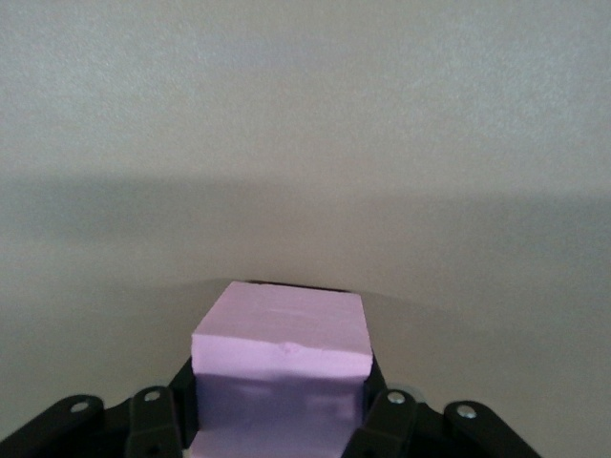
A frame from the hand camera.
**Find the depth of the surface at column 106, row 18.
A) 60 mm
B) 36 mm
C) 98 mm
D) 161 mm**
D

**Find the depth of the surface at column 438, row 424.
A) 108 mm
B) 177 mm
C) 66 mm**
A

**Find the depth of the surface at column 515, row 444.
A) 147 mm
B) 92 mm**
B

